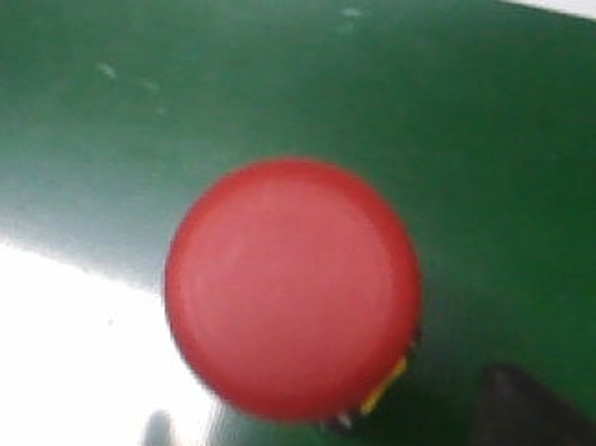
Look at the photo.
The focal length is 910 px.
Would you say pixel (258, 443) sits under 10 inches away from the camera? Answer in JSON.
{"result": true}

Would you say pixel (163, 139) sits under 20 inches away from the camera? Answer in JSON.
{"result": true}

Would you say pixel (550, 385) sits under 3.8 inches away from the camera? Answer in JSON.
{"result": false}

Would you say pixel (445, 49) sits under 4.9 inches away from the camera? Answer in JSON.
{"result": false}

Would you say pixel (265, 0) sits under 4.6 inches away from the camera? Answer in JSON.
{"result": false}

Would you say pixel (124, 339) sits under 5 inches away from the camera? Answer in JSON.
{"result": false}

